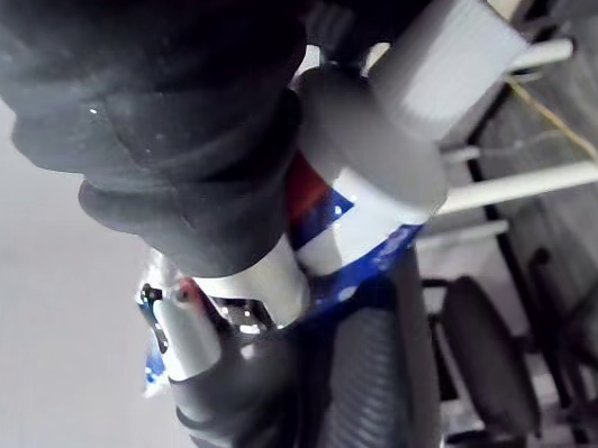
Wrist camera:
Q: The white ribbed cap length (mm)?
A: 39
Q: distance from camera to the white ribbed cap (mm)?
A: 77
